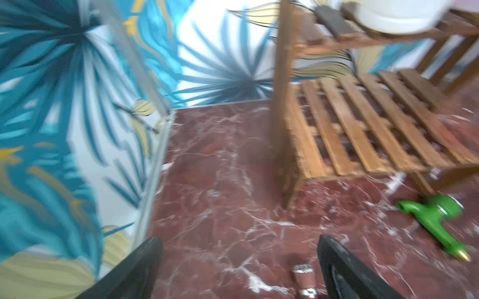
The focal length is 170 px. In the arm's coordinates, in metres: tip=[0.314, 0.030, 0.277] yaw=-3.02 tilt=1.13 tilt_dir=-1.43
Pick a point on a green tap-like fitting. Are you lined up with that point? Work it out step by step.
Green tap-like fitting: at (428, 214)
Going straight down, the gripper lands at: (246, 274)
Offset right in the image ≈ 0.344 m
Offset up in the image ≈ 0.082 m
Image right, in the arm's axes = (cos(yaw), sin(yaw)) = (cos(-3.02), sin(-3.02)) = (-0.993, -0.121)
Image up, in the arm's axes = (-sin(yaw), cos(yaw)) = (0.121, -0.993)
Move = offset right × image right + offset up × image up = 0.344 × (-0.993, -0.121) + 0.082 × (0.121, -0.993) = (-0.332, -0.123) m
Target = tip + move = (0.314, 0.030) + (-0.332, -0.123) = (-0.018, -0.093) m
Length of the move = √((-0.332)² + (-0.123)²) = 0.354 m
Lined up (within 0.02 m)? 0.354 ≥ 0.02, so no
